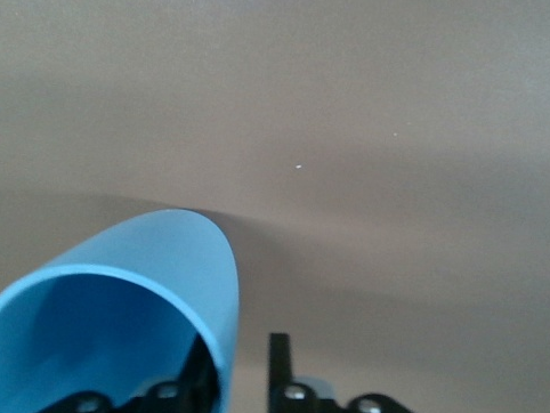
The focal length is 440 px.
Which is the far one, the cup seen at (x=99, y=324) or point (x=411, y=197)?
Probably point (x=411, y=197).
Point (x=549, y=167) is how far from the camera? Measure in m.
About 0.216 m from the camera.
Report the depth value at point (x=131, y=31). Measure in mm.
Its depth is about 207 mm.
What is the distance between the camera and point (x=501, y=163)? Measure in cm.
21.7 cm, roughly.
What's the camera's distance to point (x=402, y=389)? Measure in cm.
25.4 cm.
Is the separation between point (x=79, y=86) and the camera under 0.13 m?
no
